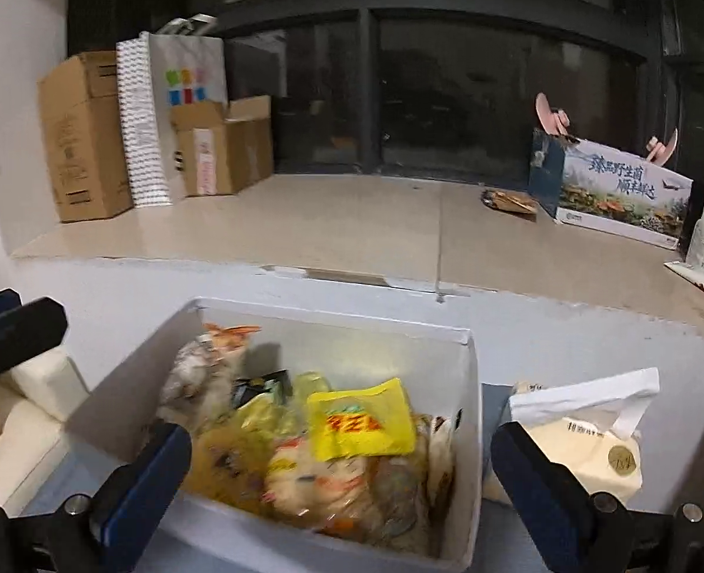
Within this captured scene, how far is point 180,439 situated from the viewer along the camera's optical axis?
9.6 cm

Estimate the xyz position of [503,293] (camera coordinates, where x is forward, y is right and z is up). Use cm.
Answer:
(34.6, 15.5, -0.5)

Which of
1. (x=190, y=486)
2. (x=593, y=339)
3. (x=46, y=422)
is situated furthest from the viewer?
(x=46, y=422)

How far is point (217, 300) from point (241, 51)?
798mm

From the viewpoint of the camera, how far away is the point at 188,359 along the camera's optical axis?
0.282 m

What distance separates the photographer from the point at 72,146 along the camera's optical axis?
583 millimetres

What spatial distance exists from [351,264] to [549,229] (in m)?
0.358

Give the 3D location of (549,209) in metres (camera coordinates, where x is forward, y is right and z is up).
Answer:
(0.606, 0.374, 0.153)

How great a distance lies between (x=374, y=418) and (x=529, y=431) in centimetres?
12.6

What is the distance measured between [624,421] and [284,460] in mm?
276

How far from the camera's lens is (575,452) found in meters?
0.221

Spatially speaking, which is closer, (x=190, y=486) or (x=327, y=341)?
(x=190, y=486)

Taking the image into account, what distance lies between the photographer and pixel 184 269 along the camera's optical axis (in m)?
0.428

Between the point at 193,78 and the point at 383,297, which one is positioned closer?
the point at 383,297

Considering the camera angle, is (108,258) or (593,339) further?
(108,258)

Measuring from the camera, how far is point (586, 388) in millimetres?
213

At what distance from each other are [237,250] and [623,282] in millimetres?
506

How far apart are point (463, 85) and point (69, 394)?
116.9cm

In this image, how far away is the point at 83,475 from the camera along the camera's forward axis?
26.6cm

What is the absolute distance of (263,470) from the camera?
0.267m

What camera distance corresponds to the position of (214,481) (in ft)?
0.781

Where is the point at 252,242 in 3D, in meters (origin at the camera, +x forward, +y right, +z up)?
(0.467, -0.131, 0.060)

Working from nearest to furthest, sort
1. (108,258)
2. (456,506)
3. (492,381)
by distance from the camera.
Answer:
(456,506) → (492,381) → (108,258)
